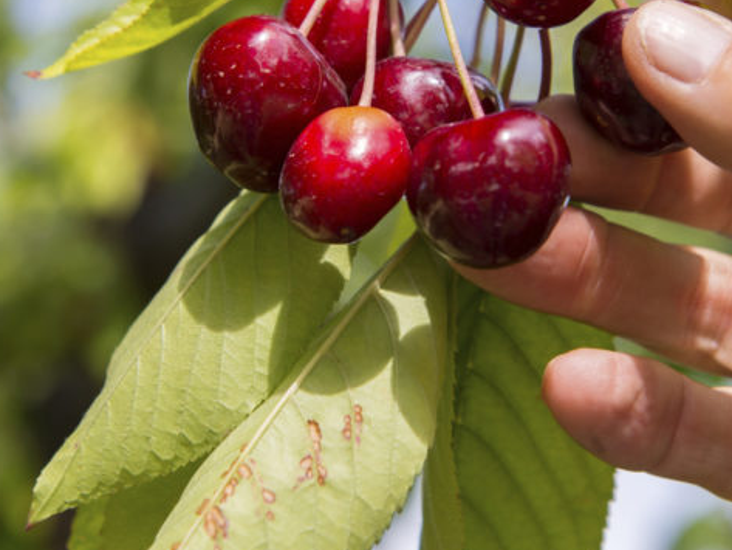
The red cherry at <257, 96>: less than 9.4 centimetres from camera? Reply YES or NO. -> NO
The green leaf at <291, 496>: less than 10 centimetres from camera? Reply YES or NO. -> NO
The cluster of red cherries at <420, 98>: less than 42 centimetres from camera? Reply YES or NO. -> YES
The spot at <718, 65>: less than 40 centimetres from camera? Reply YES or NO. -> YES
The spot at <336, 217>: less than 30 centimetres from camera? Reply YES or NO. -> YES
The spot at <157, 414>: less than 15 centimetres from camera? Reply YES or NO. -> NO
